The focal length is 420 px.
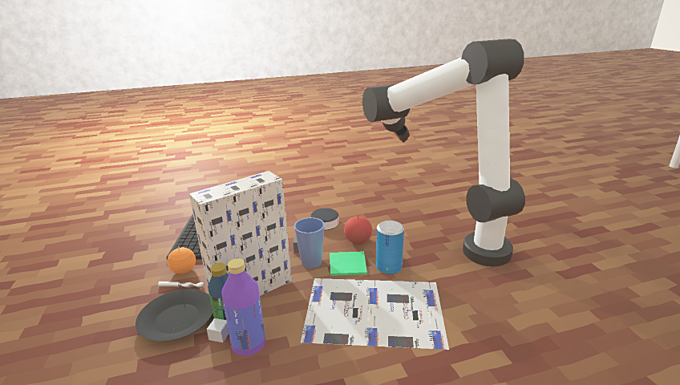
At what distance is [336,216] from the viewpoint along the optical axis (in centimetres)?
124.3

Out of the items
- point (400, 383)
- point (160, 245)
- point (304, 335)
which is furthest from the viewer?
point (160, 245)

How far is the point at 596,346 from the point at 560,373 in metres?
0.117

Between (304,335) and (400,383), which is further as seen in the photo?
(304,335)

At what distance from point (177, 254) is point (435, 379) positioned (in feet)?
2.190

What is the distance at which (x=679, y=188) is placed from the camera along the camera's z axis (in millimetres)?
1440

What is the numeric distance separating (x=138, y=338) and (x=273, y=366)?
1.001ft

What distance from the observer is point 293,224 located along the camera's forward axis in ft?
4.175

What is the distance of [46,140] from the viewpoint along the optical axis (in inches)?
81.59

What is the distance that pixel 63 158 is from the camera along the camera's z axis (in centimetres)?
184.1

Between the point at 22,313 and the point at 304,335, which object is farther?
the point at 22,313

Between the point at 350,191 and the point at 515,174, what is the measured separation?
2.086 feet

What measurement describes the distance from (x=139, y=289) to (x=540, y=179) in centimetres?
136.3

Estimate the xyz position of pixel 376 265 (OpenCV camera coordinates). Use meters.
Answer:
(0.093, 0.187, 1.061)

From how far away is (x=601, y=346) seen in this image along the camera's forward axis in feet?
2.688

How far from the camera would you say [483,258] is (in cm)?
105.4

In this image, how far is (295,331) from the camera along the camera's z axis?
87.4 cm

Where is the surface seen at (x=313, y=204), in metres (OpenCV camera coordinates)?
(-0.090, 0.041, 1.389)

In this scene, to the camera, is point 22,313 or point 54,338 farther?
point 22,313

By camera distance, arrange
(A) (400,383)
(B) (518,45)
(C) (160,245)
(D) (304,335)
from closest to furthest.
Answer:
1. (A) (400,383)
2. (D) (304,335)
3. (B) (518,45)
4. (C) (160,245)

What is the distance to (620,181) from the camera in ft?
4.913

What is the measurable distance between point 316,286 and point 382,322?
0.628 feet

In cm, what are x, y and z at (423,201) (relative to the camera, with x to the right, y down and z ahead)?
(28.0, 3.1, 139.2)
